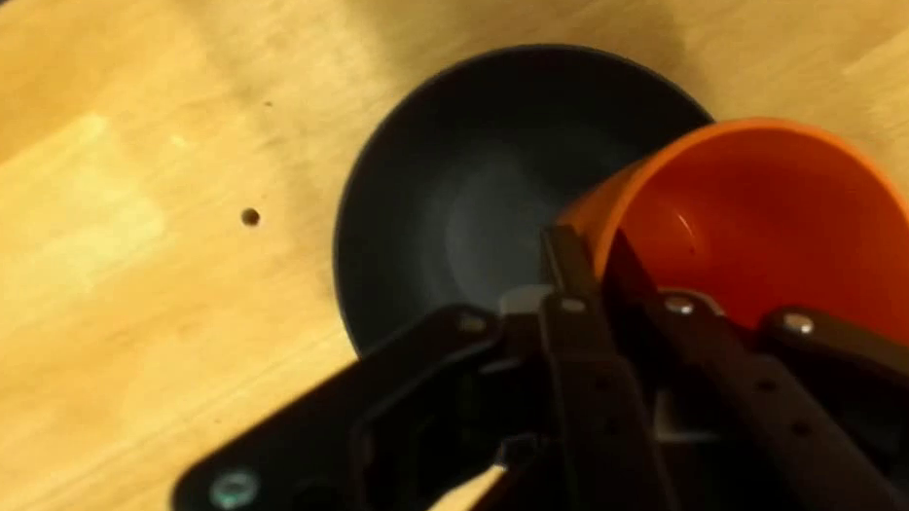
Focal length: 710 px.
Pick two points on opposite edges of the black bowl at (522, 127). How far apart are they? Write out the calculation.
Actual size ≈ 15.2 cm
Opposite edges: (343, 311), (615, 56)
Apparent size = √((615 - 343)² + (311 - 56)²) = 373 px
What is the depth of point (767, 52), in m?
0.334
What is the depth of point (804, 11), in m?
0.330
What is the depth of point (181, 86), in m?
0.359
